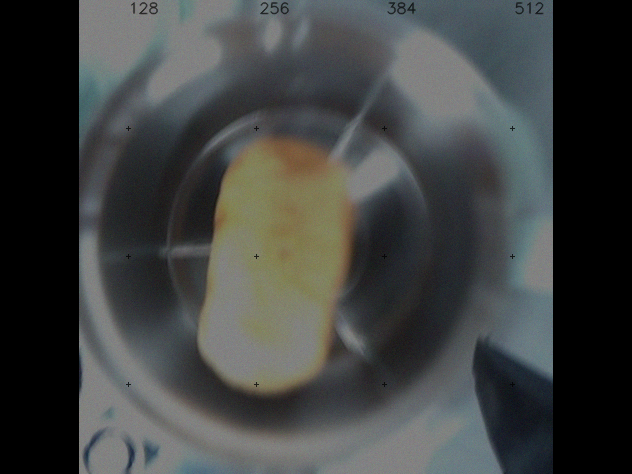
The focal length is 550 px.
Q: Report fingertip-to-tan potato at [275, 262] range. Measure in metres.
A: 0.07
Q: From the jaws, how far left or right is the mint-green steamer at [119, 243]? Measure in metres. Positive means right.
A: -0.06
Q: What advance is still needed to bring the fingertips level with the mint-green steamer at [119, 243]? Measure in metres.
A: 0.09
